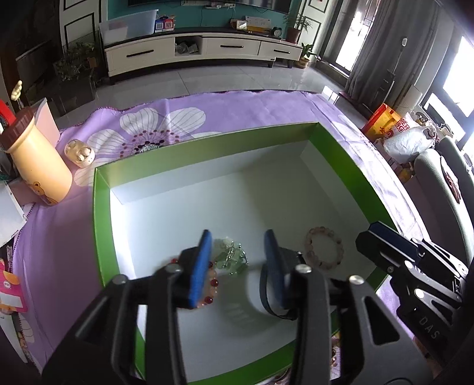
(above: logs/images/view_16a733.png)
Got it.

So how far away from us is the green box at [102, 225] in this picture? 0.4 ft.
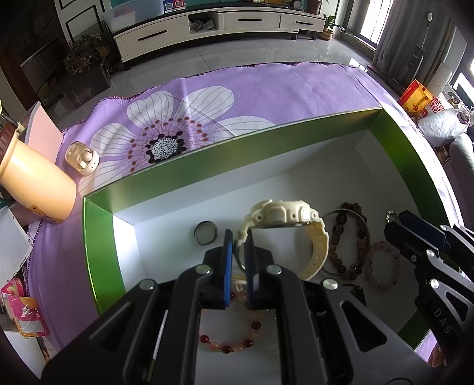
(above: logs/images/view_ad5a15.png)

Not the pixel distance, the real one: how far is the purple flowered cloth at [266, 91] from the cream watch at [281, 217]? Somewhere around 0.7 ft.
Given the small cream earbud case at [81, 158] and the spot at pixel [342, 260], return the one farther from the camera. The small cream earbud case at [81, 158] is farther.
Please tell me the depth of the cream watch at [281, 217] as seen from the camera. That's 0.3 ft.
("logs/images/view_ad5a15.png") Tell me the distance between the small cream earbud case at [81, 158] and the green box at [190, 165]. That's roughly 0.6 ft.
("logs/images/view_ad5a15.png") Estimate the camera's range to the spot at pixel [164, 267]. It's 0.5 ft away.
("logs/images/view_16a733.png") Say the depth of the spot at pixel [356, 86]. Maybe 5.1 ft.
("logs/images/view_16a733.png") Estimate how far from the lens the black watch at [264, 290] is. That's 0.5 ft.
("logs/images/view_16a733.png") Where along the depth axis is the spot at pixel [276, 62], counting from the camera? 5.9 ft from the camera.
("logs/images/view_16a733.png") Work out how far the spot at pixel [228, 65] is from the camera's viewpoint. Close to 5.1 ft.
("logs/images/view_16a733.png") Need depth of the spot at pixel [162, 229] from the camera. About 0.6 ft from the camera.
